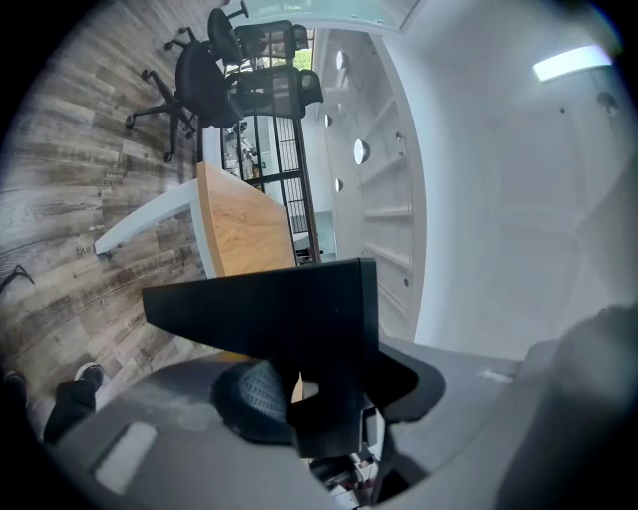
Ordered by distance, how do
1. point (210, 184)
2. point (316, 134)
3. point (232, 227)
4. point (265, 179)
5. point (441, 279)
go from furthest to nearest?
point (316, 134)
point (441, 279)
point (265, 179)
point (232, 227)
point (210, 184)

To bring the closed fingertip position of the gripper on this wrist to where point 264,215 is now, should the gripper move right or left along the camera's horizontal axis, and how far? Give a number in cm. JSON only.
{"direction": "left", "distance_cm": 27.7}

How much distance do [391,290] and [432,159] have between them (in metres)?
4.347

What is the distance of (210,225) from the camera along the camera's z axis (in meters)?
0.281

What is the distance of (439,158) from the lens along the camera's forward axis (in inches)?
48.96

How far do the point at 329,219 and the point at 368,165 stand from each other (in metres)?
2.743

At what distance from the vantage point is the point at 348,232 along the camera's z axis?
642.5 cm

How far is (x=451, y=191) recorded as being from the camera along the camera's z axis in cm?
134.9

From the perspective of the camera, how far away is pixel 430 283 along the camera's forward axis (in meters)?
1.604

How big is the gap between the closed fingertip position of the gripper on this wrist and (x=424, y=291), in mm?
1986

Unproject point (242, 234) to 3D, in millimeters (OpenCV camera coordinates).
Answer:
(-248, -73, 436)

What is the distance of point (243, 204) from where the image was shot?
45.7cm

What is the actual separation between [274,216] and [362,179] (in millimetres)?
5655

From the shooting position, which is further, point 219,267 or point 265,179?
point 265,179

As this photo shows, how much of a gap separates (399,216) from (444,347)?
3412 mm

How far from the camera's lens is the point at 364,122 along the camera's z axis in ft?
12.229

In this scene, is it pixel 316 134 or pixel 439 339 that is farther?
pixel 316 134

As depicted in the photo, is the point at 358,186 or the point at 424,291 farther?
the point at 358,186

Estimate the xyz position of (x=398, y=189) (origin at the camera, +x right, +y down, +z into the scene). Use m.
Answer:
(2.090, -1.884, 3.696)

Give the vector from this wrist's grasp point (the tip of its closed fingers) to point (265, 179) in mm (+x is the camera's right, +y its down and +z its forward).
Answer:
(-528, -772, 1135)

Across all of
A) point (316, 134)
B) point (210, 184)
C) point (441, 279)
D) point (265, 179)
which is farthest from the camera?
point (316, 134)

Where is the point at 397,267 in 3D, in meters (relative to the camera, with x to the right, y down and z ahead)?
(2.307, 0.296, 4.365)

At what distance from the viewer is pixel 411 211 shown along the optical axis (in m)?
3.346

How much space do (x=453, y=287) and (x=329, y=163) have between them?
18.683 ft

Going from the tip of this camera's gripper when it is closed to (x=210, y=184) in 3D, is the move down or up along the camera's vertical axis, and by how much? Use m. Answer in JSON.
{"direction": "up", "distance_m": 0.223}

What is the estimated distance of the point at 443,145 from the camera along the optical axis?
120.7 centimetres

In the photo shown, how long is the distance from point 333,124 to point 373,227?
433.3 centimetres
